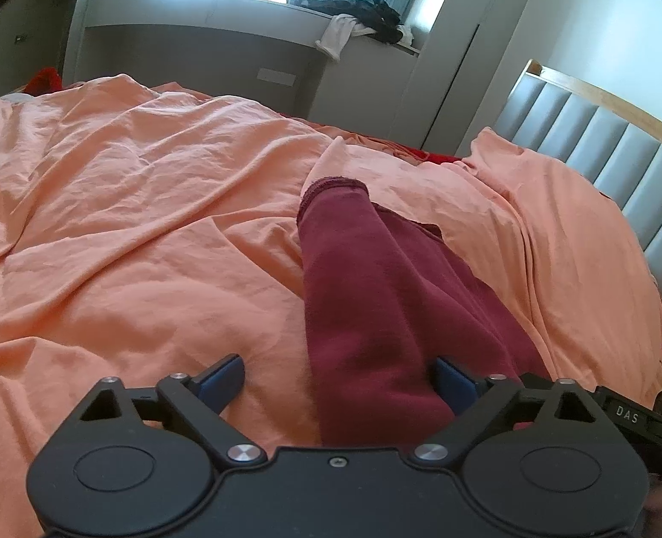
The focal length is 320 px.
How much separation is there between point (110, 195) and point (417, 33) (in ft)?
6.392

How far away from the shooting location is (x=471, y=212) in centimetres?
41.7

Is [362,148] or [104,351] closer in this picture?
[104,351]

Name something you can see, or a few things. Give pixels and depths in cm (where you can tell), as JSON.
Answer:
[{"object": "orange bedsheet", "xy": [143, 228], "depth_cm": 23.9}, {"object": "grey padded headboard", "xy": [598, 139]}, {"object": "dark red garment", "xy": [377, 297]}, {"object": "orange pillow", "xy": [568, 228], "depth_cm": 49.8}, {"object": "grey window bench", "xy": [206, 62]}]

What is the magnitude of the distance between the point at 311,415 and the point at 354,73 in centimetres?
174.0

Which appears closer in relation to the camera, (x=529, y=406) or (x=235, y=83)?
(x=529, y=406)

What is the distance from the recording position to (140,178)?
0.986 feet

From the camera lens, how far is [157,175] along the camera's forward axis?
31.5 centimetres

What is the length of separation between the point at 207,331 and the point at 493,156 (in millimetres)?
860

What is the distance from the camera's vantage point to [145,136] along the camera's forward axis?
14.63 inches

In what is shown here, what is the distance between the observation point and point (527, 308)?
0.370m

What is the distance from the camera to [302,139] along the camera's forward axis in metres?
0.499

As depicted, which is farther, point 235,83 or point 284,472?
point 235,83

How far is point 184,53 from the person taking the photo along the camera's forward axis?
154.5cm

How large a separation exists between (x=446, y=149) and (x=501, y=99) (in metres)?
0.521

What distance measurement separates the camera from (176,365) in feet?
0.470

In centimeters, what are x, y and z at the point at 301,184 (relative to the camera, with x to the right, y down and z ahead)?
(-3.8, -10.8, 39.9)

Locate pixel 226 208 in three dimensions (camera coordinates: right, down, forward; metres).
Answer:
(-0.105, -0.061, 0.306)
